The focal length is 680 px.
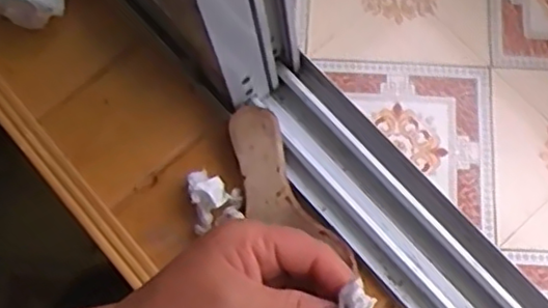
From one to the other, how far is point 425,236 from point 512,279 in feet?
0.222

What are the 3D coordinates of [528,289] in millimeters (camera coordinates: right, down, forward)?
(178, 95, 453)

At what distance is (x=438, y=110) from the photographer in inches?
56.77

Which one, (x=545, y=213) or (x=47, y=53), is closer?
(x=47, y=53)

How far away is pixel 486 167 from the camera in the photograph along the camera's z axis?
1.402 metres

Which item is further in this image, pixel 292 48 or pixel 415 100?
pixel 415 100

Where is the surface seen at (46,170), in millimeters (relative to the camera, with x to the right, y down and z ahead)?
(-164, 12, 516)

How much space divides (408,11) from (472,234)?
1165mm

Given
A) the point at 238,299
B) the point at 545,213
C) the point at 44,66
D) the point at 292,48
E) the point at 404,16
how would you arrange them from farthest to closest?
the point at 404,16
the point at 545,213
the point at 44,66
the point at 292,48
the point at 238,299

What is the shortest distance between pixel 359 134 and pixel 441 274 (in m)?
0.120

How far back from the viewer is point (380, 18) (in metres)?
1.553

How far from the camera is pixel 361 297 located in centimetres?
32.0

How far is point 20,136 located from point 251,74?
184mm

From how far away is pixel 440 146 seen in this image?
142.8 cm

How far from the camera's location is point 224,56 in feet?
1.434

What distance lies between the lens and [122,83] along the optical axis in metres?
0.527

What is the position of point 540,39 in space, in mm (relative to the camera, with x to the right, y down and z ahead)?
(606, -261, 1485)

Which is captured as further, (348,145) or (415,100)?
(415,100)

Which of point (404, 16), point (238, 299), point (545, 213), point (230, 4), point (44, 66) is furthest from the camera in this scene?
point (404, 16)

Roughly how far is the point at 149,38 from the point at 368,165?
0.634 ft

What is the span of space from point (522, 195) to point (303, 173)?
1012mm

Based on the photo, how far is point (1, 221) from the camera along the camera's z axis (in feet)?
5.569

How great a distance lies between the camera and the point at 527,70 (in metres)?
1.471
